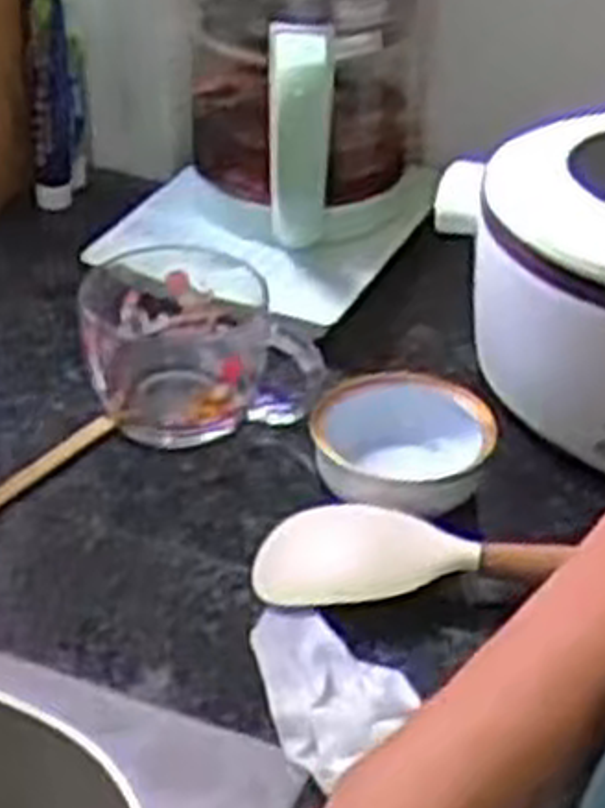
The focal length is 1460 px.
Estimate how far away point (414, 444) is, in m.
0.792
